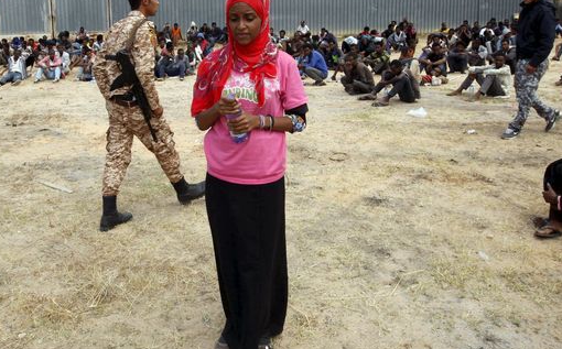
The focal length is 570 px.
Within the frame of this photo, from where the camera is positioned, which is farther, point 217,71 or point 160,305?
point 160,305

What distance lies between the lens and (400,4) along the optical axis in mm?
22933

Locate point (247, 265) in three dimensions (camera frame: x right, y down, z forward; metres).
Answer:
(-0.14, 0.39, 2.44)

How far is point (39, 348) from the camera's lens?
9.34ft

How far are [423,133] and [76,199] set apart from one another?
4.27 metres

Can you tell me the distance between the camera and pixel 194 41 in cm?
1871

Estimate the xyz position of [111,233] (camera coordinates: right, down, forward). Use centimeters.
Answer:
(-124, 44, 423)

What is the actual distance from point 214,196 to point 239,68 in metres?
0.55

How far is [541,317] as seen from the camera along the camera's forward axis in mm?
3005

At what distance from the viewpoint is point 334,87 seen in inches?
459

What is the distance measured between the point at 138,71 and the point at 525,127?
5.24m

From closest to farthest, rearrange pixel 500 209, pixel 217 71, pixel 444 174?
pixel 217 71
pixel 500 209
pixel 444 174

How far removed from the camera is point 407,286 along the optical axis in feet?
11.0

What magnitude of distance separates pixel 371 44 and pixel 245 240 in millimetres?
14180

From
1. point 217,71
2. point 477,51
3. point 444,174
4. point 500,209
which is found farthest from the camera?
point 477,51

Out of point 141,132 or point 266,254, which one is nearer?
point 266,254

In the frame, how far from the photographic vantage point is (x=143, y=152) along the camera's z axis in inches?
257

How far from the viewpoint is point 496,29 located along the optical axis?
19.4 m

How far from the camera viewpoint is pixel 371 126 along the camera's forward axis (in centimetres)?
775

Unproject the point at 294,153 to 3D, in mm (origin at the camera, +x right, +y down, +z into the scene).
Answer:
(155, -232, 6365)

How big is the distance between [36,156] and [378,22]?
1891 cm

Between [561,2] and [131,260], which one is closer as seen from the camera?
[131,260]

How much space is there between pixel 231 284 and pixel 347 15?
21.7 metres
